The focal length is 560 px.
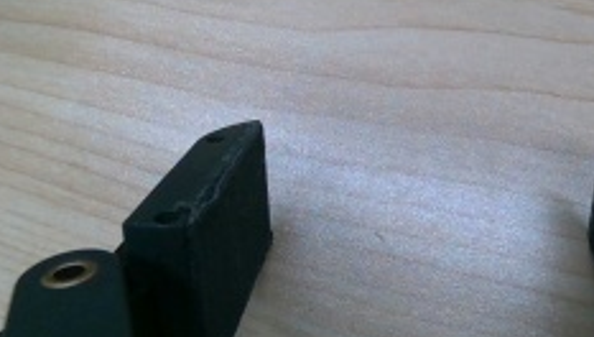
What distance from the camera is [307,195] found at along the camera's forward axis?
11.2 centimetres

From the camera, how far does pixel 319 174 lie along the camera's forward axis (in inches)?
4.46

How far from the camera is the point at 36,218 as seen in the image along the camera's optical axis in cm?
11.8

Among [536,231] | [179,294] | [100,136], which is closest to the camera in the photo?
[179,294]

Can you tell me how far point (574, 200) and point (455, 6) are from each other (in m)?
0.055

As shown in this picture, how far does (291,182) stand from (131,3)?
0.212 ft

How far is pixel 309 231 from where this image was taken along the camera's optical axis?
0.355 ft

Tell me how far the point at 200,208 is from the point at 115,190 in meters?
0.055

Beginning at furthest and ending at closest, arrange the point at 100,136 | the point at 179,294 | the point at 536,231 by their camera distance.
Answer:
1. the point at 100,136
2. the point at 536,231
3. the point at 179,294

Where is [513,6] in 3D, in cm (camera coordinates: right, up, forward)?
(5.2, 3.9, 12.6)

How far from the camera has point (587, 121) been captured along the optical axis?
11.0cm

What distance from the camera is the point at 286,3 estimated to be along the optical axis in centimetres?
13.5

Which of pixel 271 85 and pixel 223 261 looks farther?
pixel 271 85

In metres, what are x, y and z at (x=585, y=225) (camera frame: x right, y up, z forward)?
(0.056, -0.011, 0.101)

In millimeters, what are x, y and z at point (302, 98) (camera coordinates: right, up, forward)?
(1, 15, 122)

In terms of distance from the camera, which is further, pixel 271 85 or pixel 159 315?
pixel 271 85

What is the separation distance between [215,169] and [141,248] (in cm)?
1.6

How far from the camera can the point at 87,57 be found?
13.5cm

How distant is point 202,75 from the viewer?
128 mm

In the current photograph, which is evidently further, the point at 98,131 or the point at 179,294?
the point at 98,131

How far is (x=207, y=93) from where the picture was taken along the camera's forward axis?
126 mm

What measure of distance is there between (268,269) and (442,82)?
54 mm

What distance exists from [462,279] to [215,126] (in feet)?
0.197
